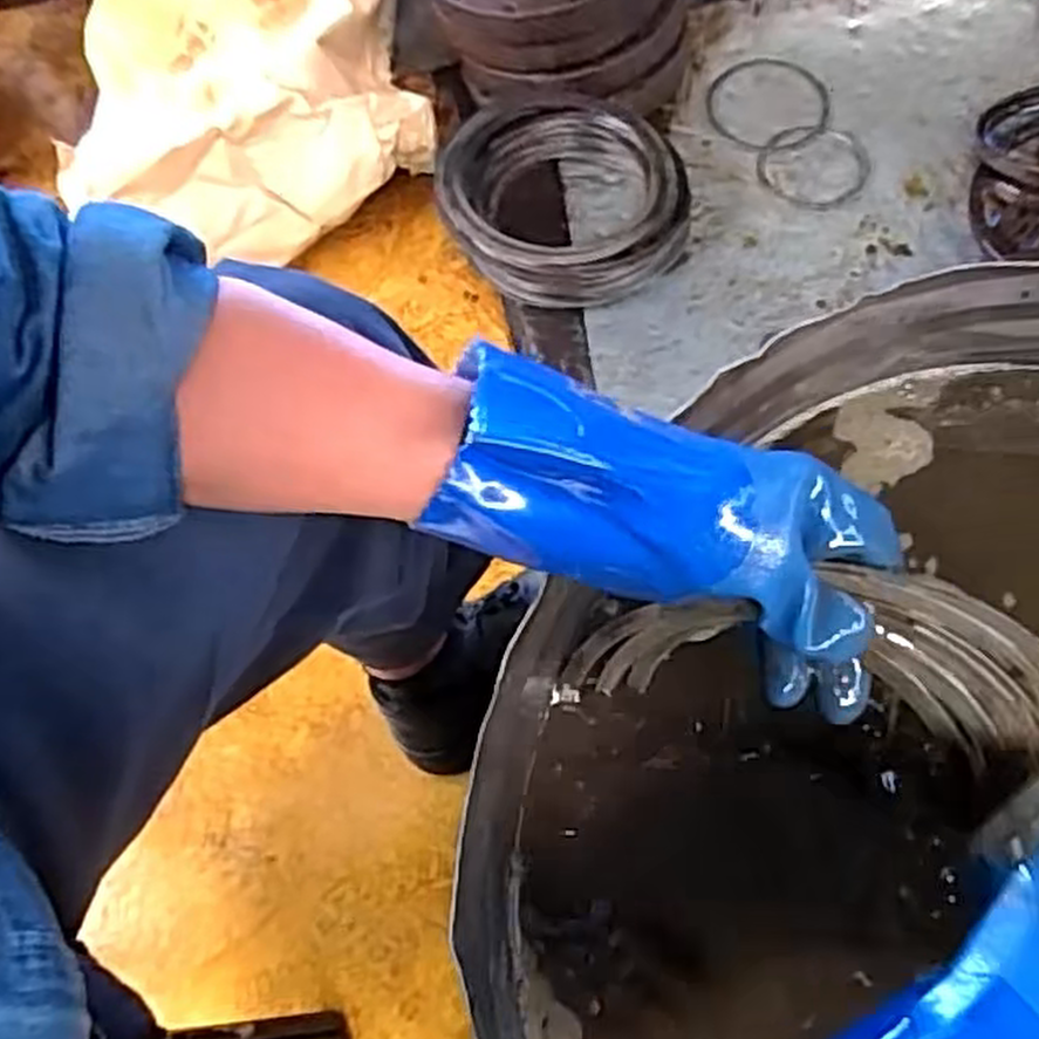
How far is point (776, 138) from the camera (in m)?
1.005
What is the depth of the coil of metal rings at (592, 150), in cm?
90.9
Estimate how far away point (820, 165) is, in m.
0.977
